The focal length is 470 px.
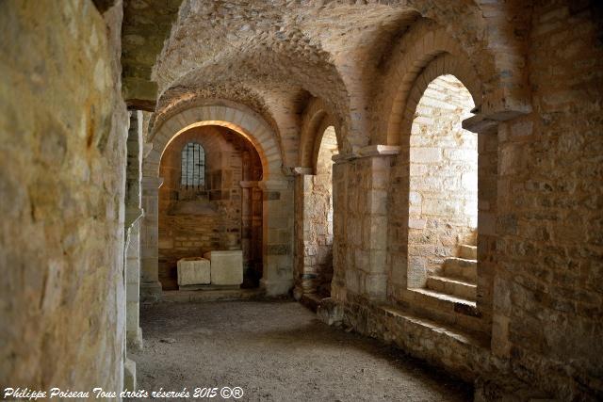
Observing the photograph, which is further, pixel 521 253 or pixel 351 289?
pixel 351 289

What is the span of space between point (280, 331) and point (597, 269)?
4068 millimetres

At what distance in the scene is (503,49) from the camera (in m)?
3.74

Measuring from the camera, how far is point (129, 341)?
5367mm

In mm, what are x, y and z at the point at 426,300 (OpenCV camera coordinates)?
(1383, 1106, 5223)

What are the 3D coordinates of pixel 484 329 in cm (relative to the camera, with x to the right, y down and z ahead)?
(170, 119, 438)

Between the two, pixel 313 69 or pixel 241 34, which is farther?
pixel 313 69

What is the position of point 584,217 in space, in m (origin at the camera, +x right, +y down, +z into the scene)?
(1.97, 0.12, 3.28)

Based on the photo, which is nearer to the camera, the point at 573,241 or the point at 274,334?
the point at 573,241

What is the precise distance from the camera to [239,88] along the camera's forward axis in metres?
7.77

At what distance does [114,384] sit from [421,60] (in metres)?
4.36

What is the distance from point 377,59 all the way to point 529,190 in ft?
9.35

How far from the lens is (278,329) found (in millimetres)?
6457

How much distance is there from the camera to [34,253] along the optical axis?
3.49 feet

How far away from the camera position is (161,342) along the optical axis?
19.0ft

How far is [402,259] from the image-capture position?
569 centimetres

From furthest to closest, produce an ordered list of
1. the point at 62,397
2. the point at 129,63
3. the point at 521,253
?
the point at 521,253 > the point at 129,63 > the point at 62,397

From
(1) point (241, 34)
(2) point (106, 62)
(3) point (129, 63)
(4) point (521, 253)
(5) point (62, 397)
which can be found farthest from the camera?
(1) point (241, 34)

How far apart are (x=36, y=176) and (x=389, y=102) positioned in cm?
508

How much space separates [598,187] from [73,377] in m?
3.28

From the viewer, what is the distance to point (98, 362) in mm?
1827

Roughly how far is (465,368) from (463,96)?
3.01 metres

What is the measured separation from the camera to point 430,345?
4.77m
